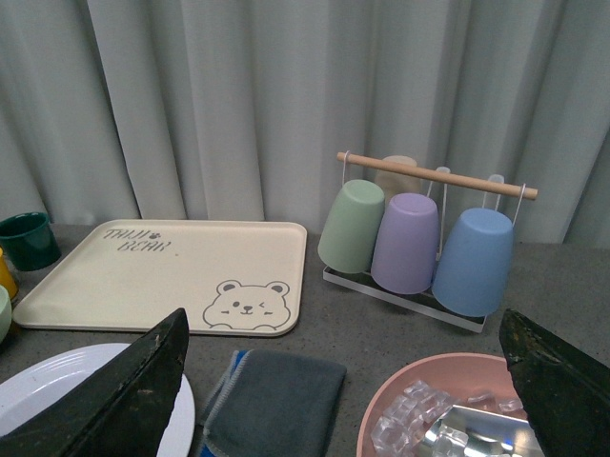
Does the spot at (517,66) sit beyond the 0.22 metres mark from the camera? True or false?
True
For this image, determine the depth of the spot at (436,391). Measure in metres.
0.311 metres
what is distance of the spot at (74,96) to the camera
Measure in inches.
22.9 inches
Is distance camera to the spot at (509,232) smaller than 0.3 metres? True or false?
False
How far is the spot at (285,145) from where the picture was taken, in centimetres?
61.8 centimetres
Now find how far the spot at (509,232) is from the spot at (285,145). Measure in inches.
14.3 inches
